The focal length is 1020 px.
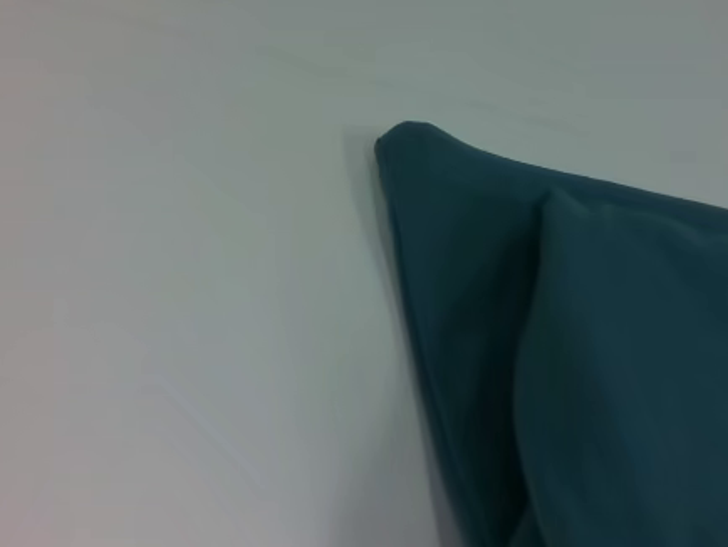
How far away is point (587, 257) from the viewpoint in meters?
0.340

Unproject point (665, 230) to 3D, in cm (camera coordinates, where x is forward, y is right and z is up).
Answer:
(37.6, 11.1, 1.6)

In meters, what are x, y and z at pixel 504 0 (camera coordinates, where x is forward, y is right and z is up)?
(0.465, 0.064, 0.125)

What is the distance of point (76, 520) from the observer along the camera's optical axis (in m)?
0.222

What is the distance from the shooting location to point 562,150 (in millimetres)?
396

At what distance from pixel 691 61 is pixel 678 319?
7.86 inches

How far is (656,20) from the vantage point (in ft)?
1.689

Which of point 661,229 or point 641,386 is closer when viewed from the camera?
point 641,386

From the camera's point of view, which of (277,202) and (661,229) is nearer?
(277,202)

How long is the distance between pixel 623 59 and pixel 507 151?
124 millimetres

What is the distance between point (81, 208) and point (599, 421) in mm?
157

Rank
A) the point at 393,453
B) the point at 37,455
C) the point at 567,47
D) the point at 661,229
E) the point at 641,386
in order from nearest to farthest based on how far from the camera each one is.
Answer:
the point at 37,455
the point at 393,453
the point at 641,386
the point at 661,229
the point at 567,47

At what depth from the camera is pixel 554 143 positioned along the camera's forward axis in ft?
1.305

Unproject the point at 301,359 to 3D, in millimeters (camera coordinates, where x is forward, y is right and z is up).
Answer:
(276, -17, -23)

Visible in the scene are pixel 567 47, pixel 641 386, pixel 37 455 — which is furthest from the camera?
pixel 567 47

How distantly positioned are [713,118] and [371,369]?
0.843 feet

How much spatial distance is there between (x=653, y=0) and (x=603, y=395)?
11.94 inches

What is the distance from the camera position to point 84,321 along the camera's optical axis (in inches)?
10.15

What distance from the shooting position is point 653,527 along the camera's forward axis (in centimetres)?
27.6

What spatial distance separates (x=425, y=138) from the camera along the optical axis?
1.171 feet

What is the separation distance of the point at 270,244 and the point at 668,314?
0.138 m

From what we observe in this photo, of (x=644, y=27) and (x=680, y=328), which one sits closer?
(x=680, y=328)

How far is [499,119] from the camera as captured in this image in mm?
394
